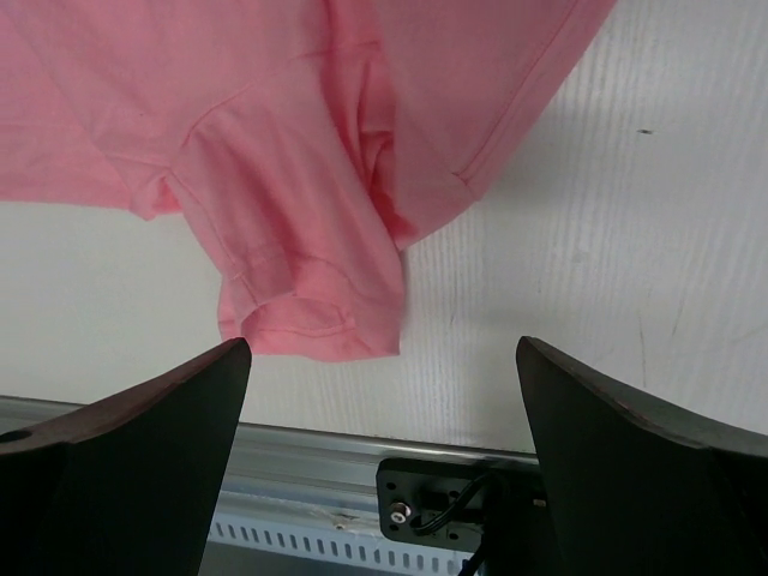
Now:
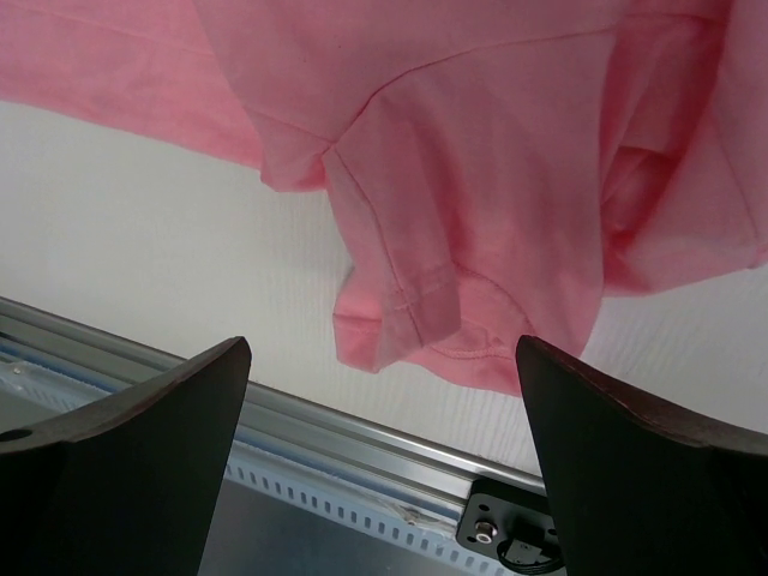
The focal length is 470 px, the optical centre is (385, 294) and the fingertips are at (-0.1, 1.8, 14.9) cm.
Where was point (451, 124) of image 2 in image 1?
[251, 140]
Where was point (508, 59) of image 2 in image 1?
[271, 88]
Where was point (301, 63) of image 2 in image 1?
[140, 117]
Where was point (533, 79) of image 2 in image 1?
[291, 98]
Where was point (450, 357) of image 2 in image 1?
[315, 337]
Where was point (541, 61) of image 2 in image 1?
[290, 85]
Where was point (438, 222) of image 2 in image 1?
[261, 215]
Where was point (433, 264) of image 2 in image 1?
[258, 243]
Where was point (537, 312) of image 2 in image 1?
[351, 271]
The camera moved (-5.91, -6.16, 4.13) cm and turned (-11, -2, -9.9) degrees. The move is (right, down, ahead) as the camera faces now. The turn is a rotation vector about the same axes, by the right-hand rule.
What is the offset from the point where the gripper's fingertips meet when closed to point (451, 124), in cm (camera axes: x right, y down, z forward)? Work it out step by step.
Match in image 1: (251, 140)
Lens distortion: small
Corrected for the turn = (251, 140) rotated by (11, 2, 9.9) degrees = (296, 12)
Shift in x = 296 − 451 = -155 px
Pixels from centre = 296 − 385 = -89 px
Depth = (focal length × move right − pixels from centre × move ahead) / shift = (470 × (-5.91) − (-89) × 4.13) / (-155) = (-2777.7 − (-367.57)) / (-155) = -2410.13 / (-155) = 15.5 cm
Right of the camera = (x − centre x) × depth / focal length = (451 − 385) × 15.5 / 470 = 2.2 cm
Down from the camera = (y − centre y) × depth / focal length = (124 − 294) × 15.5 / 470 = -5.6 cm
From the fingertips = (right, down, depth) − fingertips = (2.2, -5.6, 15.5) − (-0.1, 1.8, 14.9) = (2.3, -7.4, 0.6) cm
Between the fingers? no
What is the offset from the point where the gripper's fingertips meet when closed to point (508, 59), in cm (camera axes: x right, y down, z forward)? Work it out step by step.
Match in image 1: (271, 88)
Lens distortion: small
Corrected for the turn = (271, 88) rotated by (11, 2, 9.9) degrees = (325, -47)
Shift in x = 325 − 508 = -183 px
Pixels from centre = 325 − 385 = -60 px
Depth = (focal length × move right − pixels from centre × move ahead) / shift = (470 × (-5.91) − (-60) × 4.13) / (-183) = (-2777.7 − (-247.8)) / (-183) = -2529.9 / (-183) = 13.8 cm
Right of the camera = (x − centre x) × depth / focal length = (508 − 385) × 13.8 / 470 = 3.6 cm
Down from the camera = (y − centre y) × depth / focal length = (59 − 294) × 13.8 / 470 = -6.9 cm
From the fingertips = (right, down, depth) − fingertips = (3.6, -6.9, 13.8) − (-0.1, 1.8, 14.9) = (3.7, -8.7, -1.1) cm
Between the fingers? no
